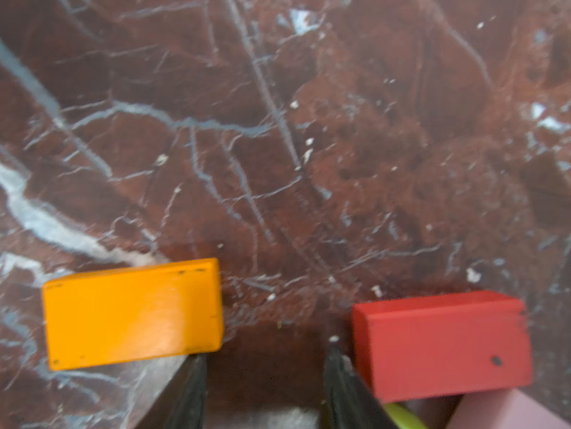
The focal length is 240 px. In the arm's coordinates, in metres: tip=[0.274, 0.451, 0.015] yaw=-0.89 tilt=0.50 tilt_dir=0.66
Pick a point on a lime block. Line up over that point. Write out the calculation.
Lime block: pixel (406, 418)
Spot straight below the gripper: (260, 351)
Offset right in the picture ≈ 0.055 m
Offset up in the picture ≈ -0.020 m
Picture right, in the arm's axes = (cos(yaw), sin(yaw)) = (cos(-0.89), sin(-0.89)) = (0.629, -0.777)
Picture up, in the arm's axes = (-sin(yaw), cos(yaw)) = (0.777, 0.629)
Move = offset right × picture right + offset up × picture up = 0.055 × (0.629, -0.777) + (-0.020) × (0.777, 0.629) = (0.019, -0.055) m
Target = tip + move = (0.274, 0.451) + (0.019, -0.055) = (0.293, 0.396) m
Length of the move = √(0.019² + (-0.055)²) = 0.058 m
Lined up to begin with (within 0.02 m)? 0.058 ≥ 0.02, so no
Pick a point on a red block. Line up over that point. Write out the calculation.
Red block: pixel (441, 344)
Spot straight below the gripper: (260, 351)
Offset right in the picture ≈ 0.065 m
Offset up in the picture ≈ 0.008 m
Picture right, in the arm's axes = (cos(yaw), sin(yaw)) = (cos(-0.89), sin(-0.89)) = (0.629, -0.777)
Picture up, in the arm's axes = (-sin(yaw), cos(yaw)) = (0.777, 0.629)
Move = offset right × picture right + offset up × picture up = 0.065 × (0.629, -0.777) + 0.008 × (0.777, 0.629) = (0.047, -0.045) m
Target = tip + move = (0.274, 0.451) + (0.047, -0.045) = (0.321, 0.406) m
Length of the move = √(0.047² + (-0.045)²) = 0.065 m
Lined up to begin with (within 0.02 m)? 0.065 ≥ 0.02, so no
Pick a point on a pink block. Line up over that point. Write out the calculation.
Pink block: pixel (510, 414)
Spot straight below the gripper: (260, 351)
Offset right in the picture ≈ 0.091 m
Offset up in the picture ≈ -0.017 m
Picture right, in the arm's axes = (cos(yaw), sin(yaw)) = (cos(-0.89), sin(-0.89)) = (0.629, -0.777)
Picture up, in the arm's axes = (-sin(yaw), cos(yaw)) = (0.777, 0.629)
Move = offset right × picture right + offset up × picture up = 0.091 × (0.629, -0.777) + (-0.017) × (0.777, 0.629) = (0.044, -0.081) m
Target = tip + move = (0.274, 0.451) + (0.044, -0.081) = (0.318, 0.370) m
Length of the move = √(0.044² + (-0.081)²) = 0.092 m
Lined up to begin with (within 0.02 m)? 0.092 ≥ 0.02, so no
